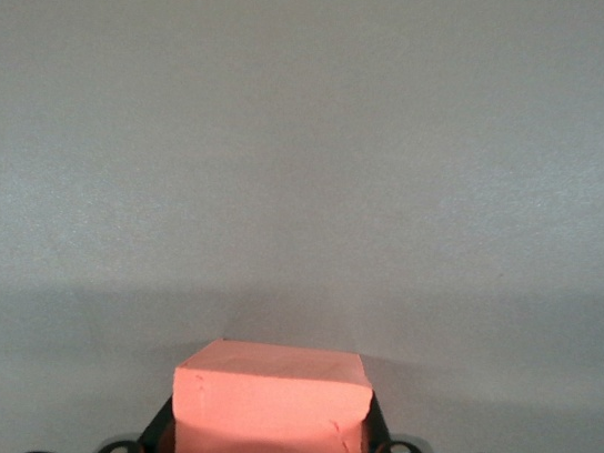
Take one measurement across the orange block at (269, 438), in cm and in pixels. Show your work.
Physical size ≈ 5.6 cm
Edges: (177, 431), (359, 445)
Size in pixels = √((359 - 177)² + (445 - 431)²) = 183 px
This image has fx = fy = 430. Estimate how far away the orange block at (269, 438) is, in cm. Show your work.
Depth = focal length · physical size / size in pixels = 430 · 5.6 / 183 = 13.2 cm
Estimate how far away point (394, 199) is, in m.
0.18
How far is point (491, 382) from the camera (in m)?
0.18
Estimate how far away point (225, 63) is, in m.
0.19
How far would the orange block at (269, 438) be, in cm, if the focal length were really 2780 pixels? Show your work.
Depth = focal length · physical size / size in pixels = 2780 · 5.6 / 183 = 85.1 cm
